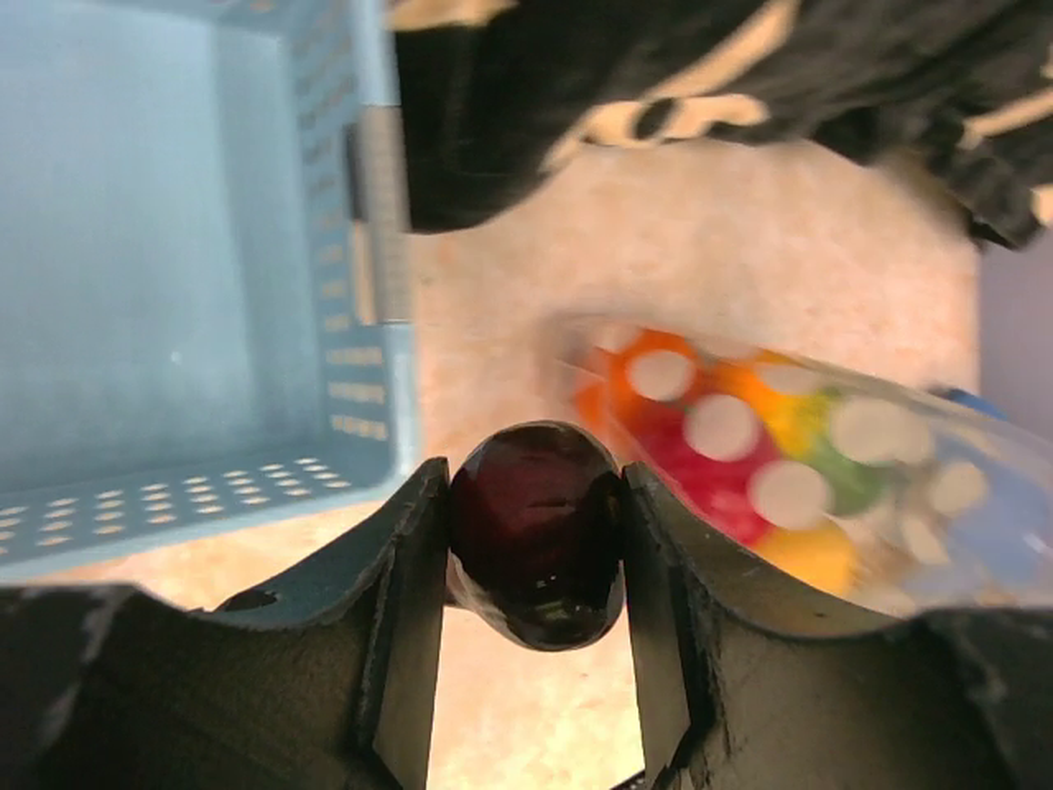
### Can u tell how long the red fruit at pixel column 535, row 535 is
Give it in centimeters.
Approximately 4.4cm.

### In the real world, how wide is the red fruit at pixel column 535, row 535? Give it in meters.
Just about 0.026m.

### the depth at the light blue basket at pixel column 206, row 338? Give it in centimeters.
Roughly 27.6cm.

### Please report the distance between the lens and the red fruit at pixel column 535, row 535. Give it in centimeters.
11.9cm.

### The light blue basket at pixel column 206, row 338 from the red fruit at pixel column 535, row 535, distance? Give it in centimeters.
Looks like 21.8cm.

